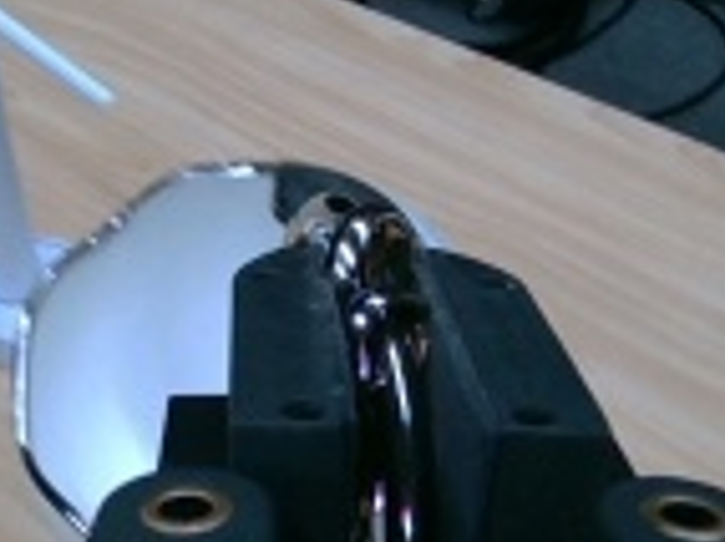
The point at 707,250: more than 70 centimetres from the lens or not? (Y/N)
N

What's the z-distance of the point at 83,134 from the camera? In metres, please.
approx. 0.517 metres

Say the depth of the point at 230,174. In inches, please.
approx. 12.6 inches

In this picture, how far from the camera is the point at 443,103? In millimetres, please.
approx. 536 millimetres

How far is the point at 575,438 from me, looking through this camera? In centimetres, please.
approx. 7.8 centimetres

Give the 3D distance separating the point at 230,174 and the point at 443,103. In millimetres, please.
approx. 234 millimetres

